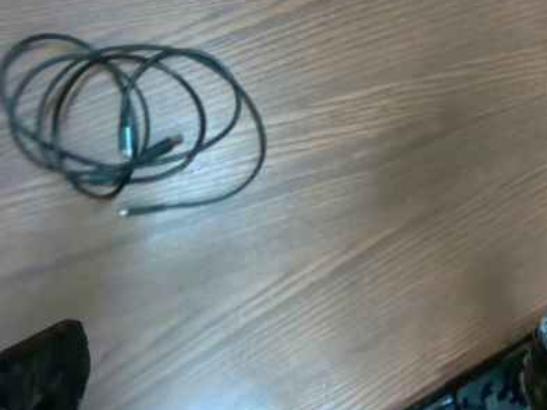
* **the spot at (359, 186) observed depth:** 20 inches.
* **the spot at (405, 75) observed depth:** 21 inches.
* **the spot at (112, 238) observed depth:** 17 inches.
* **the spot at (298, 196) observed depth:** 19 inches.
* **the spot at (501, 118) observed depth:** 22 inches.
